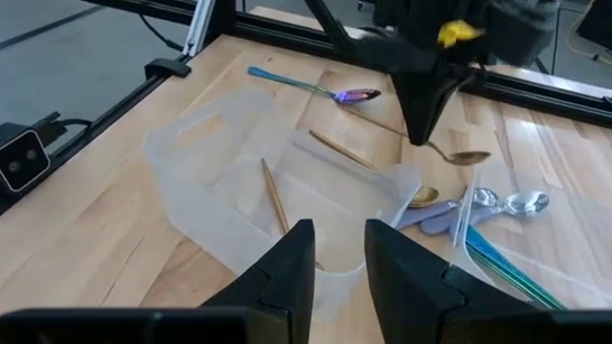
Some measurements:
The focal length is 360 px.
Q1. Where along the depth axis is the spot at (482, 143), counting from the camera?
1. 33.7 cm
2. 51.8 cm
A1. 2

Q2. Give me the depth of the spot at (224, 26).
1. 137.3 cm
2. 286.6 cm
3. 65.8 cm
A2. 3

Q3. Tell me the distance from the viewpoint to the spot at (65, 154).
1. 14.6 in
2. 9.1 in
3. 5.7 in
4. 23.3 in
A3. 1

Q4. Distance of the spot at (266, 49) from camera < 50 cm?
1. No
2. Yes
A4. 1

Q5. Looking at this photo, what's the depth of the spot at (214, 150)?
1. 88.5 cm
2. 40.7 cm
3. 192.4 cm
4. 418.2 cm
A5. 2

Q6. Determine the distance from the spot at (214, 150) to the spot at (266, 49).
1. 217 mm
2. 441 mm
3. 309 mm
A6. 3

